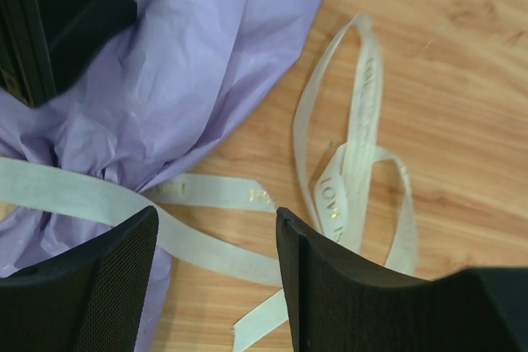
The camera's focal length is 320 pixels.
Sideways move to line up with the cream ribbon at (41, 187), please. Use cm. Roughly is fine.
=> Just about 10cm left.
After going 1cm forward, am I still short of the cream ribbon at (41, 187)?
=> Yes
